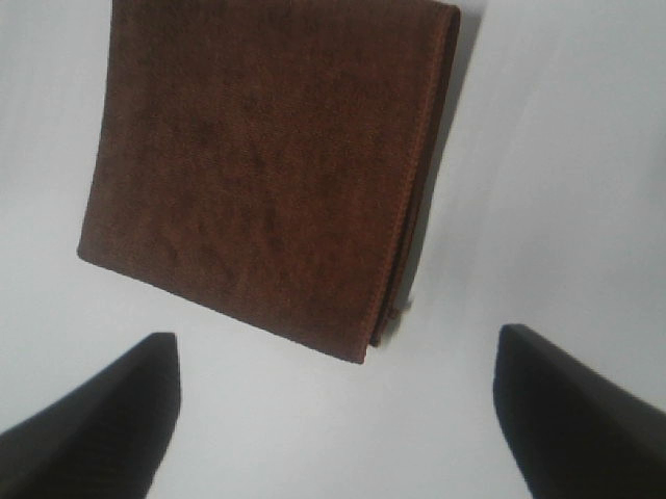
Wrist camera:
The picture puts the spot at column 15, row 318 at a depth of thirty-three centimetres.
Between the spot at column 117, row 321 and the spot at column 204, row 277, the one closer to the camera is the spot at column 204, row 277.
From where the picture was taken, the spot at column 522, row 221 is about twenty-one centimetres away.
distance from the spot at column 230, row 437 to the spot at column 335, row 230 is roughly thirteen centimetres
The spot at column 230, row 437 lies at roughly twenty-seven centimetres from the camera.
The spot at column 335, row 230 appears at a camera distance of twenty-two centimetres.
The 3D distance between the spot at column 117, row 321 and the spot at column 638, row 376 comes to twenty-six centimetres.
